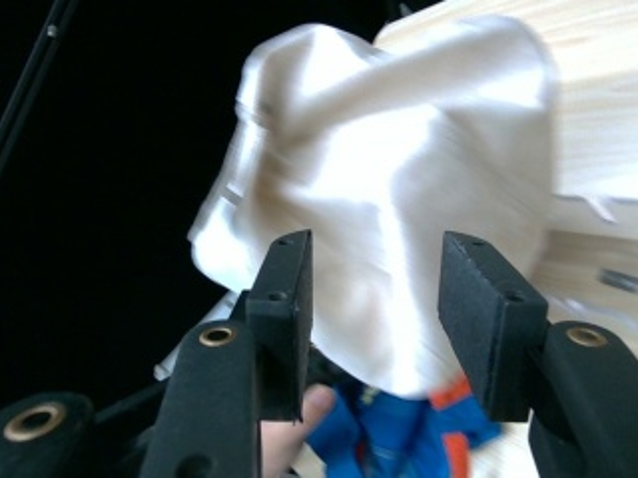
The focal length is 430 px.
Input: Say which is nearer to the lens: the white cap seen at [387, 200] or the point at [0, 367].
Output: white cap seen at [387, 200]
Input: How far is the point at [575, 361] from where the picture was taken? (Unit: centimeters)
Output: 6.3
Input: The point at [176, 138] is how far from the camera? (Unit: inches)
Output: 45.8
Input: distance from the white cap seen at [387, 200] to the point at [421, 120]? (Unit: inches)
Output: 1.4
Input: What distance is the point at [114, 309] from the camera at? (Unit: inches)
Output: 45.8
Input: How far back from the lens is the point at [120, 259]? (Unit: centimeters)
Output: 114.8
